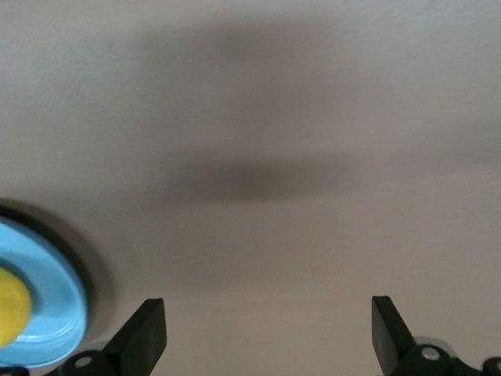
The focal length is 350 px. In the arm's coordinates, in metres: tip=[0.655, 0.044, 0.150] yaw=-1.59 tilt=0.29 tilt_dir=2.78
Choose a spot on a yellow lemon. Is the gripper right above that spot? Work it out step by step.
Yellow lemon: at (14, 295)
Where the gripper would land: (295, 176)
Error right in the picture ~ -0.270 m
Error up in the picture ~ -0.118 m
Picture right, in the arm's axes = (cos(yaw), sin(yaw)) = (cos(-1.59), sin(-1.59)) = (-0.019, -1.000)
Picture up, in the arm's axes = (-sin(yaw), cos(yaw)) = (1.000, -0.019)
Move = error right * picture right + error up * picture up = -0.270 * (-0.019, -1.000) + (-0.118) * (1.000, -0.019) = (-0.113, 0.272) m
Goal = tip + move = (0.655, 0.044) + (-0.113, 0.272) = (0.542, 0.316) m
Length of the move = sqrt((-0.113)**2 + 0.272**2) = 0.295 m
Lined up (within 0.02 m)? 0.295 >= 0.02, so no
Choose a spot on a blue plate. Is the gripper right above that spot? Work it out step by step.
Blue plate: at (53, 333)
Where the gripper would land: (295, 176)
Error right in the picture ~ -0.267 m
Error up in the picture ~ -0.189 m
Picture right, in the arm's axes = (cos(yaw), sin(yaw)) = (cos(-1.59), sin(-1.59)) = (-0.019, -1.000)
Picture up, in the arm's axes = (-sin(yaw), cos(yaw)) = (1.000, -0.019)
Move = error right * picture right + error up * picture up = -0.267 * (-0.019, -1.000) + (-0.189) * (1.000, -0.019) = (-0.184, 0.271) m
Goal = tip + move = (0.655, 0.044) + (-0.184, 0.271) = (0.471, 0.315) m
Length of the move = sqrt((-0.184)**2 + 0.271**2) = 0.328 m
Lined up (within 0.02 m)? 0.328 >= 0.02, so no
